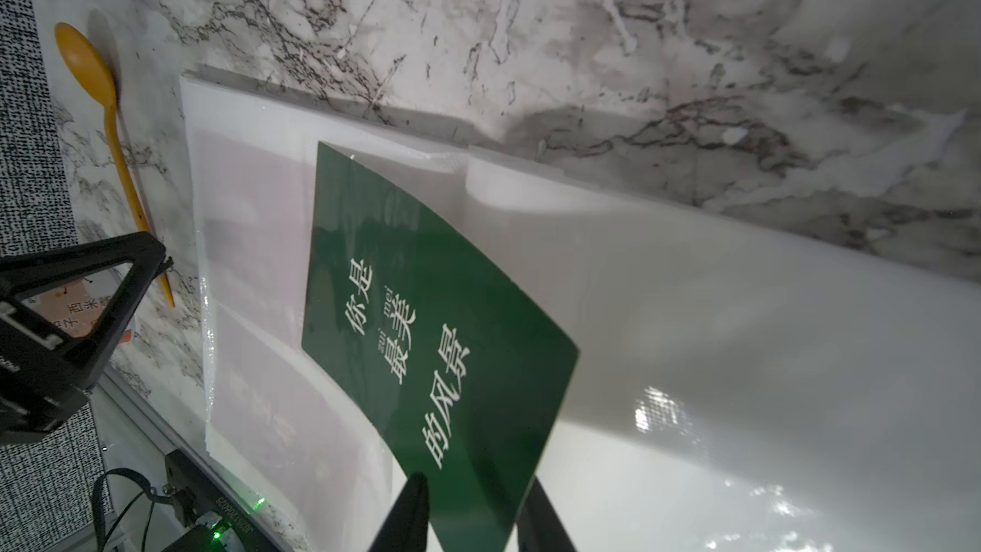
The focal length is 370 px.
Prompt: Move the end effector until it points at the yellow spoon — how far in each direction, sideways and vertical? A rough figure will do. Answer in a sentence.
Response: Pointing the fingers straight at the yellow spoon calls for a shift of 26 cm left and 11 cm up.

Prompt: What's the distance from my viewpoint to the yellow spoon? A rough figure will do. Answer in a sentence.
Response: From the lens, the yellow spoon is about 24 cm away.

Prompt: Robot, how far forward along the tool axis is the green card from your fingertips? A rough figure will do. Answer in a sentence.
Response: Measured along the approach axis, the fingertips are short of the green card by 2 cm.

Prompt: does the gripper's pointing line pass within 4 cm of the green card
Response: Yes

